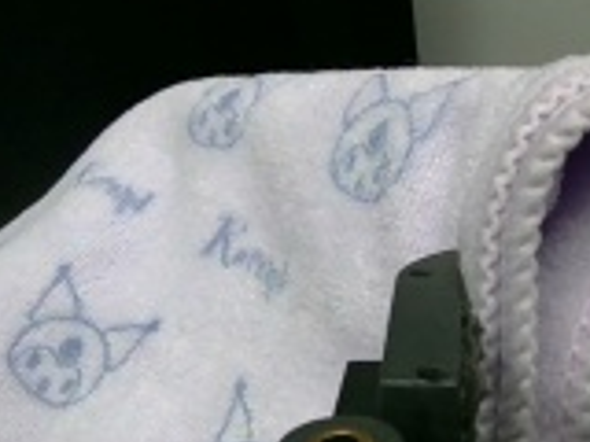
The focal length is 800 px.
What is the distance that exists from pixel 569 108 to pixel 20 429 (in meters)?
0.107

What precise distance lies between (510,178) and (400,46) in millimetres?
1391

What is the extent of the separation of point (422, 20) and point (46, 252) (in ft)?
4.837

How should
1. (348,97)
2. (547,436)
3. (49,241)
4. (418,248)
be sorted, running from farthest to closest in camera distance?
(49,241) → (348,97) → (418,248) → (547,436)

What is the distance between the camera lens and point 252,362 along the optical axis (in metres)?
0.131

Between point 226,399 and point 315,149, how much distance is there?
0.046 m

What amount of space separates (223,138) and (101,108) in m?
1.096

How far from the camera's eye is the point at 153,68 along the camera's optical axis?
4.148 ft

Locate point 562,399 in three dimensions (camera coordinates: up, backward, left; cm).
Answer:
(-2.0, -8.7, -3.0)

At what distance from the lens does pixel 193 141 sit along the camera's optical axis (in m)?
0.177

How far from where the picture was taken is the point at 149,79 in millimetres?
1268

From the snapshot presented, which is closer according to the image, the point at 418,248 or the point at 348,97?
the point at 418,248

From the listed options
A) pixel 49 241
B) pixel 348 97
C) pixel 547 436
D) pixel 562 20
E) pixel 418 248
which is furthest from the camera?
pixel 562 20

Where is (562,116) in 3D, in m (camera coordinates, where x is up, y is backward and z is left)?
(0.012, -0.085, -0.029)

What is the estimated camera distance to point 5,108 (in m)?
1.131

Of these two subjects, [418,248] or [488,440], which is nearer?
[488,440]

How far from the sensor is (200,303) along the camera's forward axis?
0.483ft

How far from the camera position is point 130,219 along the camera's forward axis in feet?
0.570

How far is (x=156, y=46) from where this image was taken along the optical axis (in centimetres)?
125.9

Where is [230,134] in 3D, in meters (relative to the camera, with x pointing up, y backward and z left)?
(0.017, -0.169, 0.012)

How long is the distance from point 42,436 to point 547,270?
3.54 inches

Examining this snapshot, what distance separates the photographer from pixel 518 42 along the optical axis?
1.465 metres

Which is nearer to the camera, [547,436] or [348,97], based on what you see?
[547,436]
